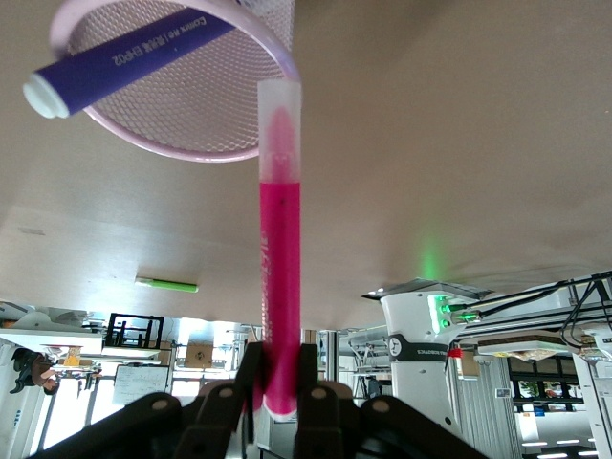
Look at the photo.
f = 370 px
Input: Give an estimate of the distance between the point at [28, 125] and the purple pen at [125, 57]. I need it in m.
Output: 0.254
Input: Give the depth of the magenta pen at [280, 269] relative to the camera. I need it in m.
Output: 0.133
